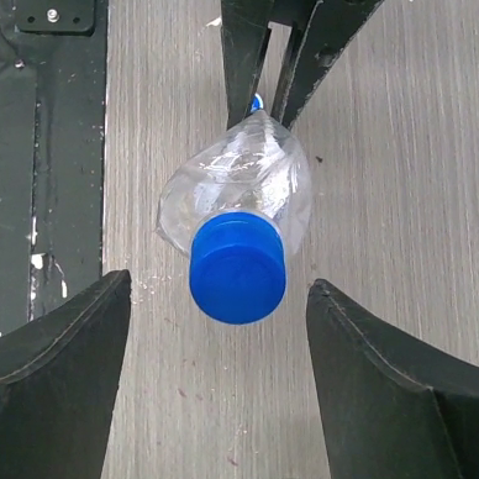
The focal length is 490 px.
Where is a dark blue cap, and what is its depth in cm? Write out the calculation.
Location: (237, 267)
Edge pixels: (238, 212), (238, 324)
Span in pixels = 324 - 212 = 112 px
True span ~ 3.4 cm
Distance = focal length * true span / span in pixels = 490 * 3.4 / 112 = 14.9 cm
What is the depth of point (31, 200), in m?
0.421
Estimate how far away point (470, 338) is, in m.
0.431
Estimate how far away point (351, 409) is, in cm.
9.5
